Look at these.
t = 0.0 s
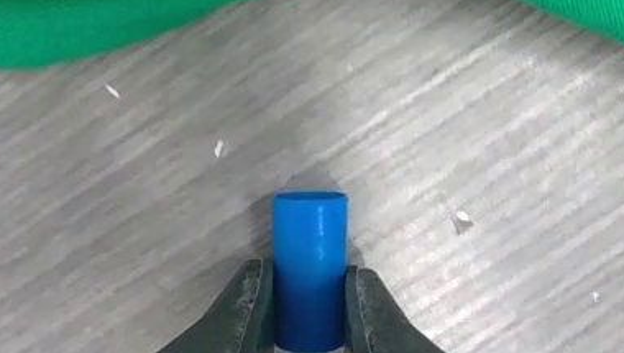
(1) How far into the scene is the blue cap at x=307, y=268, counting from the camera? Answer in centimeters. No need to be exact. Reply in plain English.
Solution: 14 centimetres from the camera.
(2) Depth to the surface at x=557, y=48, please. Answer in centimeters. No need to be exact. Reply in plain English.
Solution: Roughly 15 centimetres from the viewpoint.
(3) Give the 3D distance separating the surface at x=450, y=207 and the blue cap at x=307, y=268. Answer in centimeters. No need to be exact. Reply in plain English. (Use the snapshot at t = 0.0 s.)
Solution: I get 4 centimetres.
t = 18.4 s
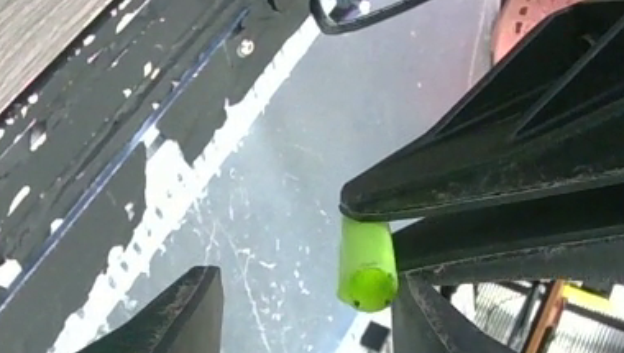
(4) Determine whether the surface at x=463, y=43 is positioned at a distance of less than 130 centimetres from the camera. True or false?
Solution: True.
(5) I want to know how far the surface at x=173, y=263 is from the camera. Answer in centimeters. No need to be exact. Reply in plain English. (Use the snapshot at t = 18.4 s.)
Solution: About 41 centimetres from the camera.
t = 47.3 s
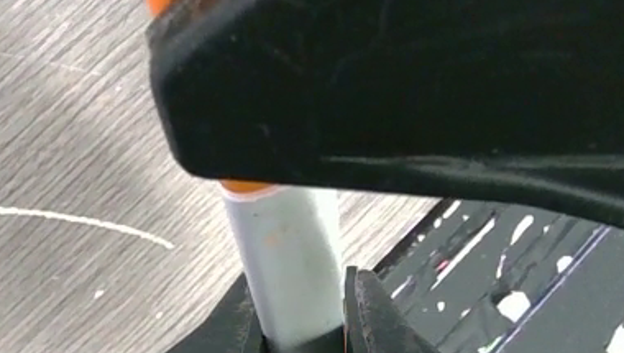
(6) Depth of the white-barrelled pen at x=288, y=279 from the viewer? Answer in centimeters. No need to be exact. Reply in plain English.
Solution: Roughly 10 centimetres.
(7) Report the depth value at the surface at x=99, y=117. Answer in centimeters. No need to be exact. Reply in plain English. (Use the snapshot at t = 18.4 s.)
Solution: 32 centimetres, roughly.
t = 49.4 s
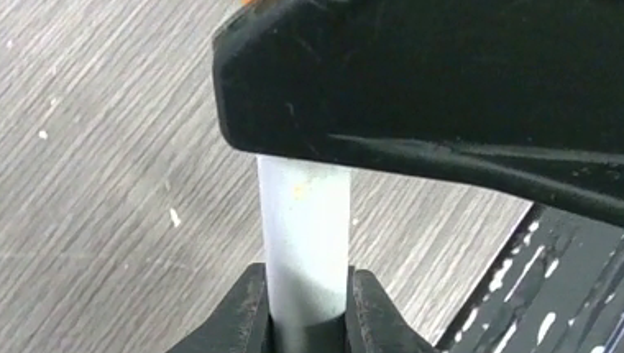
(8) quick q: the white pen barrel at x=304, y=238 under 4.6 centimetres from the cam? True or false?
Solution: False.
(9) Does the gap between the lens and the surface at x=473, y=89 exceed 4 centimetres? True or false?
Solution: True.
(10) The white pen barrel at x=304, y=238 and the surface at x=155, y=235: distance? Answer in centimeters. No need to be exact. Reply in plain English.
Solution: approx 18 centimetres
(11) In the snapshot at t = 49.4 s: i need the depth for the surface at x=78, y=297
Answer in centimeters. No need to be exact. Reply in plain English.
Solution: About 26 centimetres from the camera.
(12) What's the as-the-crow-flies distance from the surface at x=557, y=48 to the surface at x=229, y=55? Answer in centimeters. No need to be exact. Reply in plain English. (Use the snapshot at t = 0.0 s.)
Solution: roughly 7 centimetres
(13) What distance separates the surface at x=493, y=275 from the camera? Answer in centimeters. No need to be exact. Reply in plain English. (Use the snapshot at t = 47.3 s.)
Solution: Its depth is about 30 centimetres.
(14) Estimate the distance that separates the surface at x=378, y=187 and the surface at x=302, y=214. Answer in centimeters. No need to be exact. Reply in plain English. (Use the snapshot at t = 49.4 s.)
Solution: Looks like 20 centimetres.
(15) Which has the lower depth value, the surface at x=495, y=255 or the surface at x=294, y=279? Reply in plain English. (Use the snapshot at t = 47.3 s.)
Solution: The surface at x=294, y=279 is closer.
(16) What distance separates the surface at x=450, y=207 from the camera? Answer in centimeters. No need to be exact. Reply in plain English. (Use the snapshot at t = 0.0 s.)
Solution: About 15 centimetres.
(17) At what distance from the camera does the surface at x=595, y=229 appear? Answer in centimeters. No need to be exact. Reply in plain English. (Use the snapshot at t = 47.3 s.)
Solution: 31 centimetres or so.
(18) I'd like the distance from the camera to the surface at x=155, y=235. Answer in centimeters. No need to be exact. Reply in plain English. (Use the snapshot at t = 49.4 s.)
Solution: Roughly 27 centimetres from the viewpoint.
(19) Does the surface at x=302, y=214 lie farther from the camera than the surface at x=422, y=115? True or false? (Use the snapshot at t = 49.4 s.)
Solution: True.
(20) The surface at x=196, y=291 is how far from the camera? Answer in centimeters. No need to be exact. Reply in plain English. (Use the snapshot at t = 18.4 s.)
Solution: It's about 12 centimetres away.
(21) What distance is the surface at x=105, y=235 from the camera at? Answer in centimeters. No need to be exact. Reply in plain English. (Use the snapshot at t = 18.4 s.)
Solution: It's about 35 centimetres away.
